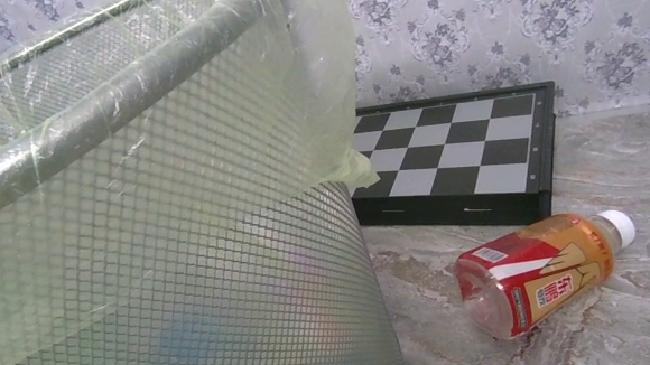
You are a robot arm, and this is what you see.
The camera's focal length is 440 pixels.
The red-labelled bottle @ (x=535, y=272) from the chessboard @ (x=452, y=155), distance? Answer in inches.
Answer:
7.3
I'm about to grab the red-labelled bottle. How wide is it? Answer in inches.
Answer:
2.3
Estimate the physical length of the red-labelled bottle from the picture. Answer in inches.
Answer:
5.3
Which one's further back, the red-labelled bottle or the chessboard?
Answer:
chessboard
What's the camera's distance to the bin? Answer in inches.
Answer:
5.1
